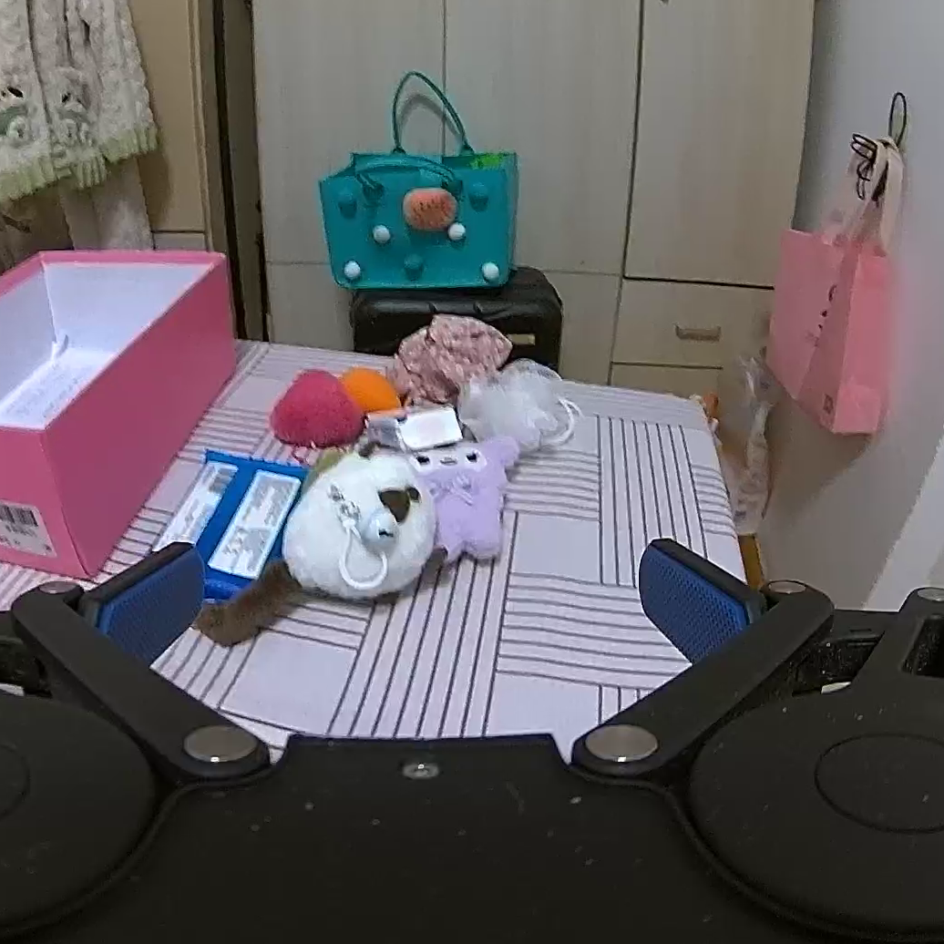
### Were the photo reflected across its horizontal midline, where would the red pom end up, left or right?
left

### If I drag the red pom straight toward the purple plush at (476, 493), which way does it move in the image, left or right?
right

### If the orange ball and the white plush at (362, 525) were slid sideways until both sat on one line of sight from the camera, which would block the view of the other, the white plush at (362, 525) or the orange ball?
the white plush

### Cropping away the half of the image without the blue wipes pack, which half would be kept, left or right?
left

